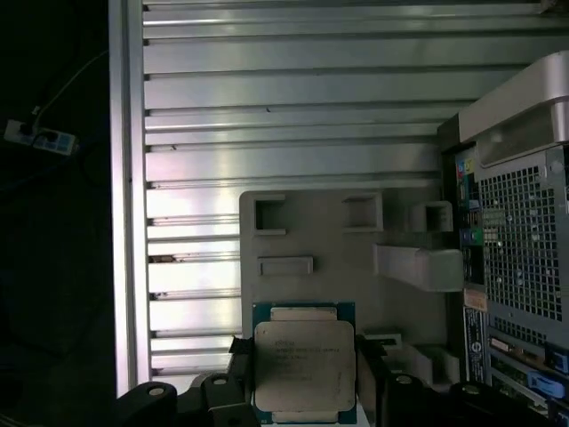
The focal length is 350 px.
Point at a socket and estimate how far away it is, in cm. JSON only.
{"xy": [64, 142], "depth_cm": 116.3}
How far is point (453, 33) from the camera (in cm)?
39.4
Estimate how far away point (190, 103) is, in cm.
38.3
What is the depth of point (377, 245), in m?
0.369
